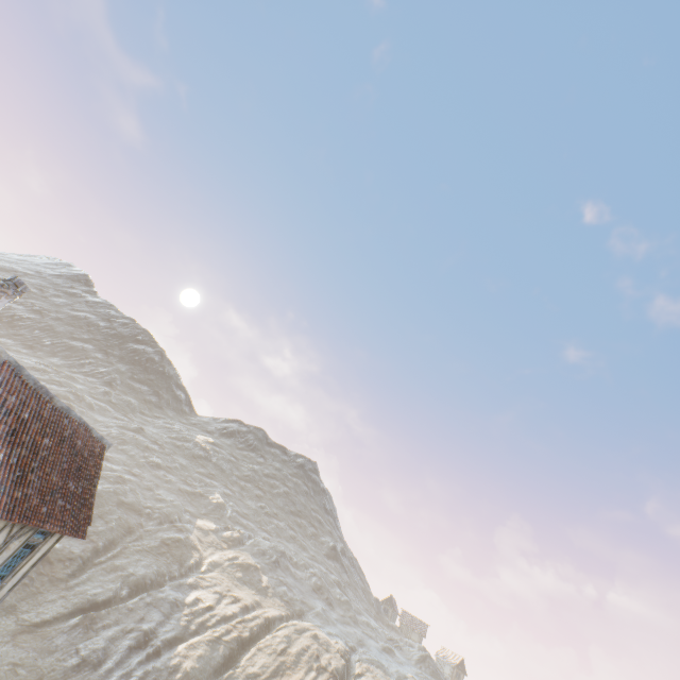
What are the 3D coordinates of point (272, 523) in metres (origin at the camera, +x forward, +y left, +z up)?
(75.12, 14.91, -40.50)

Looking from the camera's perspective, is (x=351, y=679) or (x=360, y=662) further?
(x=360, y=662)

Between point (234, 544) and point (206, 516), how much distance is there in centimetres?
745

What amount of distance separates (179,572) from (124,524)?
8.64 meters

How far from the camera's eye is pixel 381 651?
5197 cm

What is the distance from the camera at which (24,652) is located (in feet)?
74.8

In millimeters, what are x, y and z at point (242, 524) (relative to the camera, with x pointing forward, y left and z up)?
(63375, 18121, -34361)

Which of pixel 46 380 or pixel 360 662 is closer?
pixel 360 662

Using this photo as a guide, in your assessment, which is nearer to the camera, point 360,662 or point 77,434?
point 77,434

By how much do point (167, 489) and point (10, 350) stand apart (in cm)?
5239

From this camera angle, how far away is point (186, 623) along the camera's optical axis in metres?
32.2

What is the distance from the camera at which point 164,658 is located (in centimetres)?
2784

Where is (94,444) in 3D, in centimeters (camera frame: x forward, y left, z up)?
(1476, 1068, -454)

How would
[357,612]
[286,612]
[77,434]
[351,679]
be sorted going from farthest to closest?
[357,612] > [286,612] > [351,679] > [77,434]

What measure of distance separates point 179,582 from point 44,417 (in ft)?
115

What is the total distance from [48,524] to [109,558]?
103 ft

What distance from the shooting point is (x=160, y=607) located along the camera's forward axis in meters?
32.3

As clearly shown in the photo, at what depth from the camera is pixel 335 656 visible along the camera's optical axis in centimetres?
3797

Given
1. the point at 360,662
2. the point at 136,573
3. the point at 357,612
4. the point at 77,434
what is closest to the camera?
the point at 77,434

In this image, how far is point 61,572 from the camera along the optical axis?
29859 mm

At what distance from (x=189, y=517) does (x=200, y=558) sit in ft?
32.0

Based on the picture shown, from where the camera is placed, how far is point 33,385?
10.9 metres

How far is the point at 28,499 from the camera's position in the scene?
10430mm
